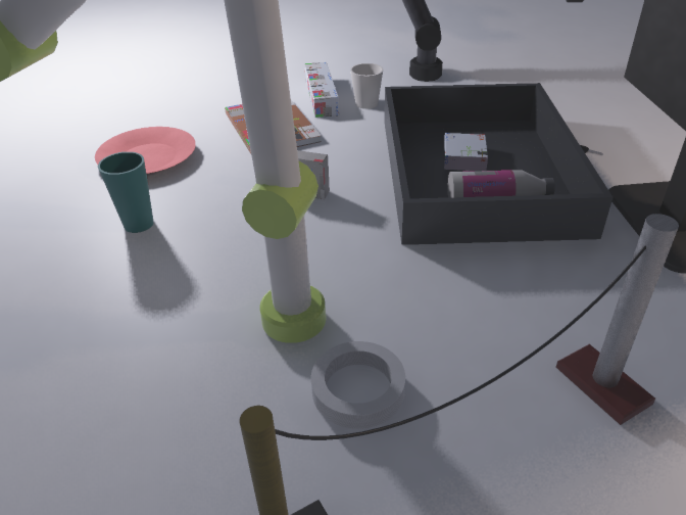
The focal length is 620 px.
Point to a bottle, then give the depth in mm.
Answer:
[497, 184], 948 mm

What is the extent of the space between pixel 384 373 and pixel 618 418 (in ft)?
0.85

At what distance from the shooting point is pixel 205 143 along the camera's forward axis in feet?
3.88

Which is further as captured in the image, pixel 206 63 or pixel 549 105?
pixel 206 63

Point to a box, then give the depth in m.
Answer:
(464, 151), 1.072 m

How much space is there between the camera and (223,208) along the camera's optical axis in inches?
39.71

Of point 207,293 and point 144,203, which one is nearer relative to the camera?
point 207,293

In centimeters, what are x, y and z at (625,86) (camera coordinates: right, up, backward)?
(61.9, 37.5, -134.1)

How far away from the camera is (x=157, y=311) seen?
0.82 metres

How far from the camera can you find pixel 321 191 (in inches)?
39.90

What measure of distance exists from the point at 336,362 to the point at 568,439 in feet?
0.88

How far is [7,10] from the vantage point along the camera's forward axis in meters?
0.58

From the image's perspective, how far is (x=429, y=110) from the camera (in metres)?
1.21

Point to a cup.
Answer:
(129, 189)

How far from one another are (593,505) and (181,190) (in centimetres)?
77.8

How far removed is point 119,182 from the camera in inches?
35.30

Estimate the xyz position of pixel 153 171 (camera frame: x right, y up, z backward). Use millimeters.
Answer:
(-325, 148, -1070)

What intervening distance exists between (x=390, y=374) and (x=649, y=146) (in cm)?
74.8

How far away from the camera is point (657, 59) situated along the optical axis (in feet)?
3.18
